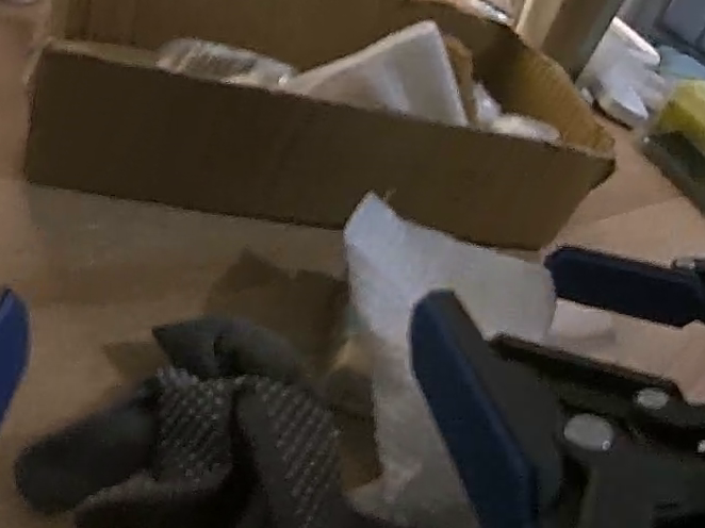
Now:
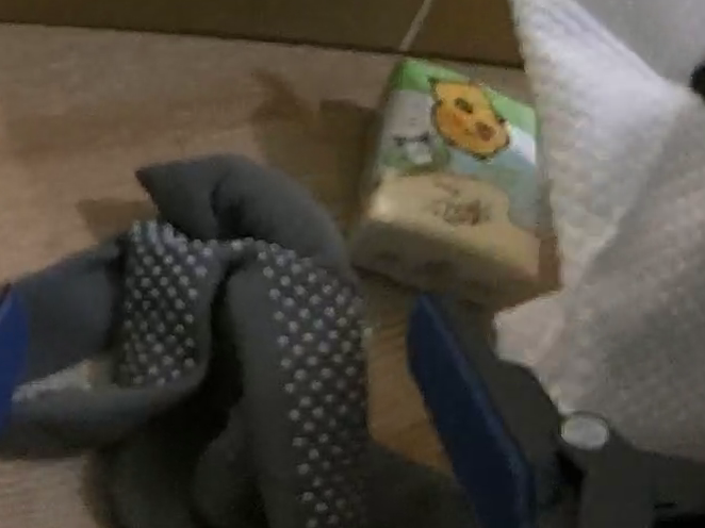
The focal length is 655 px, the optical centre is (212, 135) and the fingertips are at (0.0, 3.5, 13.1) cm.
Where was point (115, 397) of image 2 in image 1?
[162, 489]
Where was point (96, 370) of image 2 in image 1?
[145, 477]
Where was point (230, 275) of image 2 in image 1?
[237, 401]
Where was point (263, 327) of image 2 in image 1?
[266, 433]
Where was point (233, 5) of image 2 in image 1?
[234, 190]
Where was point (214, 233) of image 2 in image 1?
[219, 372]
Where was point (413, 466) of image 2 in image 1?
[382, 525]
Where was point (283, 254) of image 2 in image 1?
[274, 385]
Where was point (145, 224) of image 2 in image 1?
[166, 370]
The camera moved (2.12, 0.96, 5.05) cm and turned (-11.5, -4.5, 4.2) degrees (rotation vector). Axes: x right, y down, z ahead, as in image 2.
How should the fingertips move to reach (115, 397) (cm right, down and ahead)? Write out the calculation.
Same point in image 1: (162, 489)
Lens distortion: large, but it has little effect on this depth
With the camera's turn undone = (162, 489) rotated by (11.5, 4.5, -4.2) degrees = (235, 334)
Shift in x = 235 - 115 = 120 px
Pixels from centre = 235 - 212 = 23 px
Depth = (focal length * move right - pixels from centre * move ahead) / shift = (655 * 2.12 - 23 * 5.05) / 120 = (1388.6 - 116.15) / 120 = 1272.45 / 120 = 10.6 cm
Right of the camera ~ -1.7 cm
Down from the camera ~ 4.5 cm
Offset = (right, down, depth) - fingertips = (-1.7, 4.5, 10.6) - (0.0, 3.5, 13.1) = (-1.7, 1.0, -2.5) cm
If I closed now, would that point be between the fingertips? maybe
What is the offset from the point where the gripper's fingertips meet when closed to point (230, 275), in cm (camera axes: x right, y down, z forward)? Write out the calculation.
Same point in image 1: (237, 401)
Lens distortion: large, but it has little effect on this depth
With the camera's turn undone = (237, 401) rotated by (11.5, 4.5, -4.2) degrees = (300, 255)
Shift in x = 300 - 230 = 70 px
Pixels from centre = 300 - 212 = 88 px
Depth = (focal length * move right - pixels from centre * move ahead) / shift = (655 * 2.12 - 88 * 5.05) / 70 = (1388.6 - 444.4) / 70 = 944.2 / 70 = 13.5 cm
Right of the camera = (x - centre x) * depth / focal length = (230 - 212) * 13.5 / 655 = 0.4 cm
Down from the camera = (y - centre y) * depth / focal length = (275 - 135) * 13.5 / 655 = 2.9 cm
Offset = (right, down, depth) - fingertips = (0.4, 2.9, 13.5) - (0.0, 3.5, 13.1) = (0.4, -0.6, 0.4) cm
If I closed now, would that point be between the fingertips? maybe
